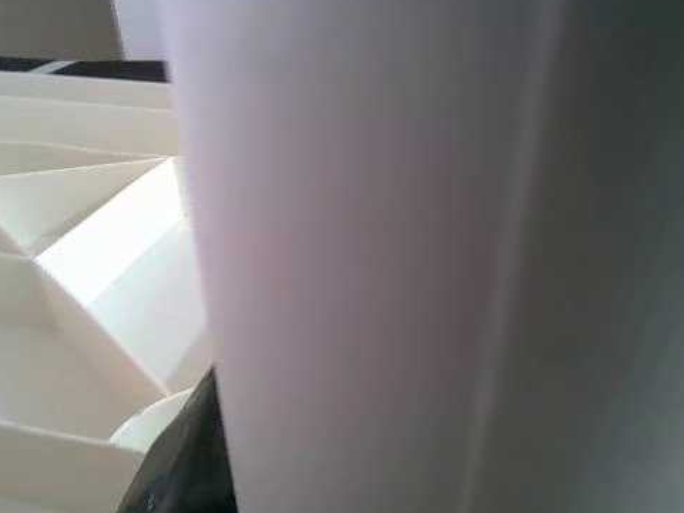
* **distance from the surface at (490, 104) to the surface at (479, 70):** 0.3 centimeters
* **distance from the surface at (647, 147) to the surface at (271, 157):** 3.0 centimeters
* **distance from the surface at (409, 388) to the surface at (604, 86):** 3.0 centimeters
